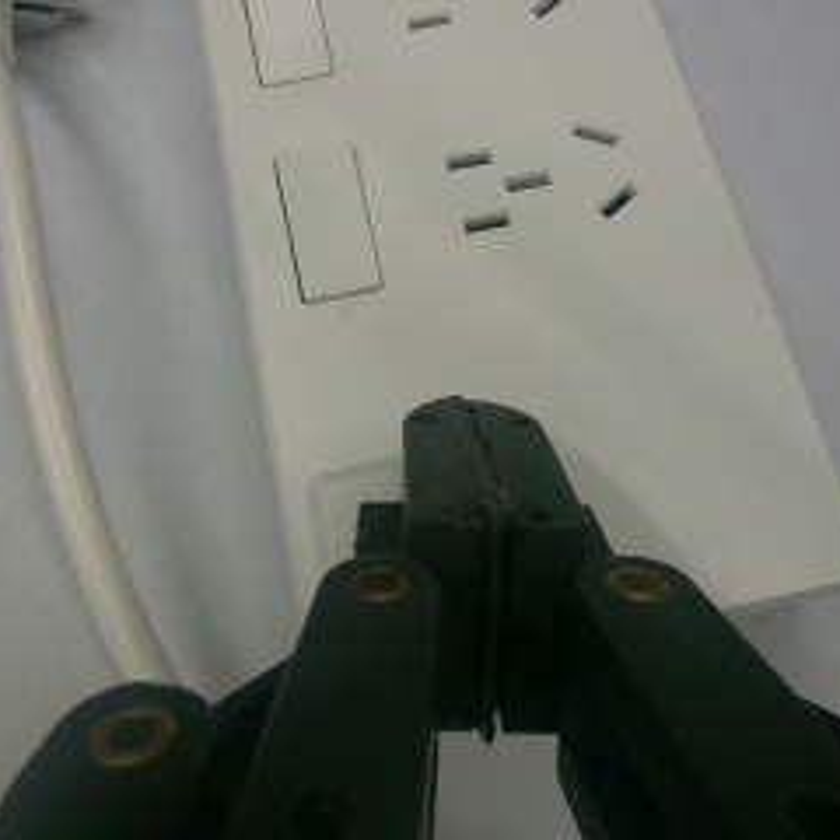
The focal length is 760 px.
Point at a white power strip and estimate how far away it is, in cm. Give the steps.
Position in the image: (495, 253)
Opposite edges: (257, 340), (751, 258)
Apparent size = sqrt((751 - 257)**2 + (340 - 258)**2) = 501 px
Real size ~ 8.3 cm
Distance = focal length * real size / apparent size = 760 * 8.3 / 501 = 12.6 cm
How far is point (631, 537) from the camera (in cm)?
11.2
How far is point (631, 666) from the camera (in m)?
0.062
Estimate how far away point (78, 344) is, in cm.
14.9
